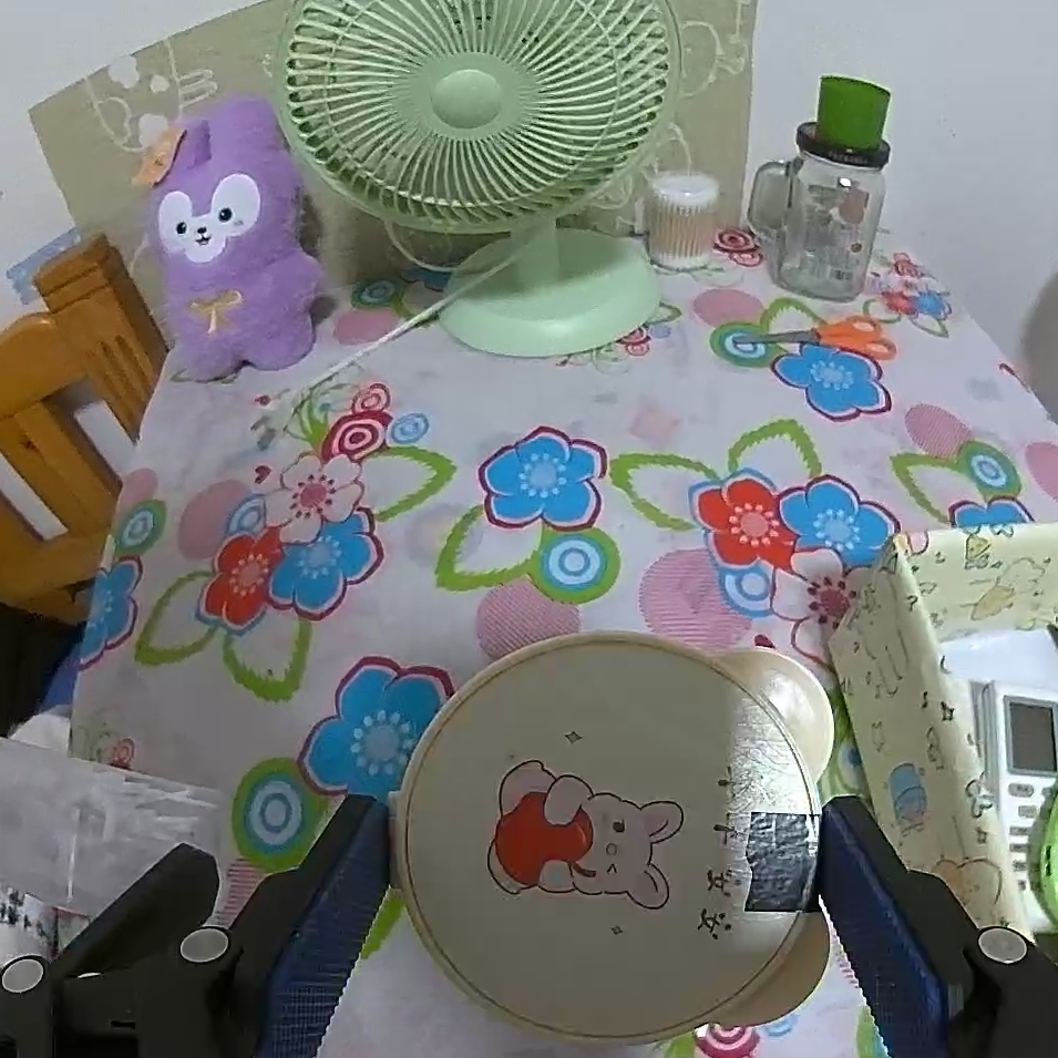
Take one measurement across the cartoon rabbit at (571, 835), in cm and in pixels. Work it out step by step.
True size ~ 2.6 cm
Opposite edges: (497, 822), (651, 850)
Apparent size = sqrt((651 - 497)**2 + (850 - 822)**2) = 157 px
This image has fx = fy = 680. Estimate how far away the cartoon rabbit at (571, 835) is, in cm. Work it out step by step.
Distance = focal length * true size / apparent size = 680 * 2.6 / 157 = 11.3 cm
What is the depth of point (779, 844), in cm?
11.0
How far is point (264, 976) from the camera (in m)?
0.07
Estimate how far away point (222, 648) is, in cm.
35.1
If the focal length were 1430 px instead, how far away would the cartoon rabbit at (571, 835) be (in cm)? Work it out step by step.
Distance = focal length * true size / apparent size = 1430 * 2.6 / 157 = 23.7 cm
